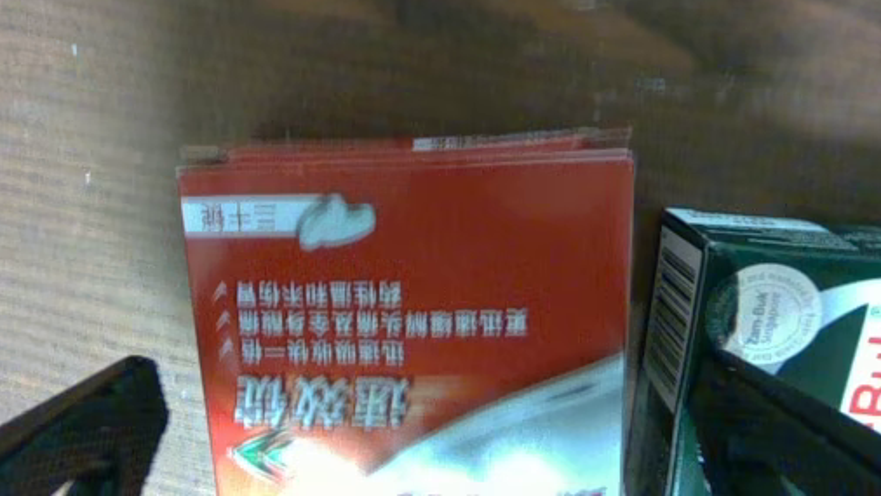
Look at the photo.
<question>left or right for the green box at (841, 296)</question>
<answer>Right.</answer>
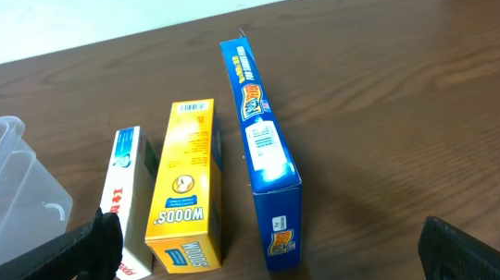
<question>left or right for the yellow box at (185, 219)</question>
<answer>Left.</answer>
